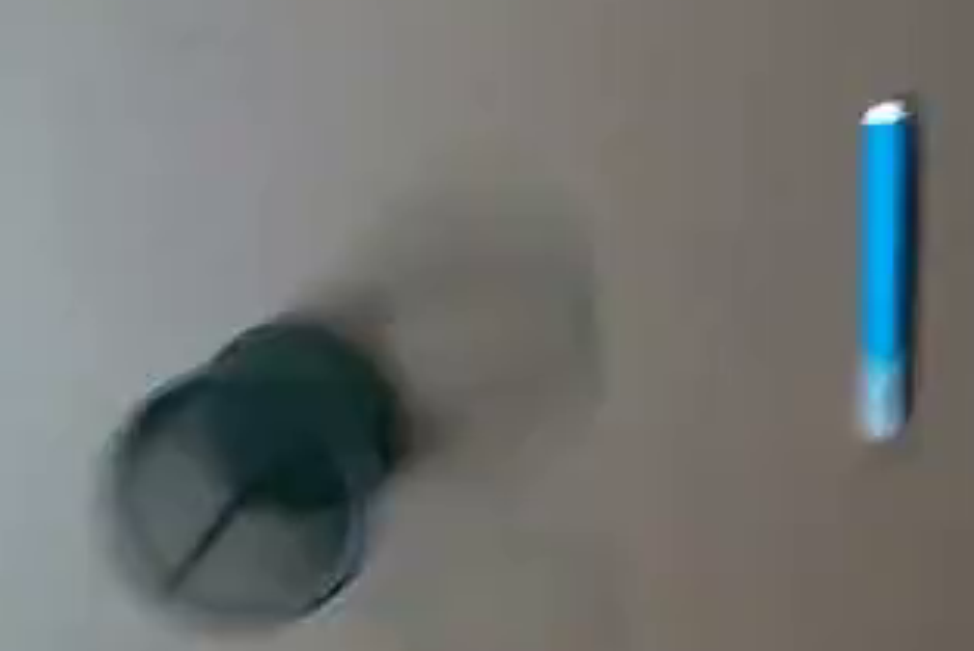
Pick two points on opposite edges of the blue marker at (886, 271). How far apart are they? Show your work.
True span ≈ 14.2 cm
Edges: (886, 101), (886, 437)
Span in pixels = 437 - 101 = 336 px
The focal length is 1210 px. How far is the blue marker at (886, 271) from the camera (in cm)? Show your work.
Distance = focal length · true span / span in pixels = 1210 · 14.2 / 336 = 51.1 cm
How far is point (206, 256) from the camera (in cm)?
48.9
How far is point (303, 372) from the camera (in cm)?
44.5
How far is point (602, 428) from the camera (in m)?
0.509
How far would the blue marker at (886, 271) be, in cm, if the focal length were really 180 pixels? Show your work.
Distance = focal length · true span / span in pixels = 180 · 14.2 / 336 = 7.6 cm
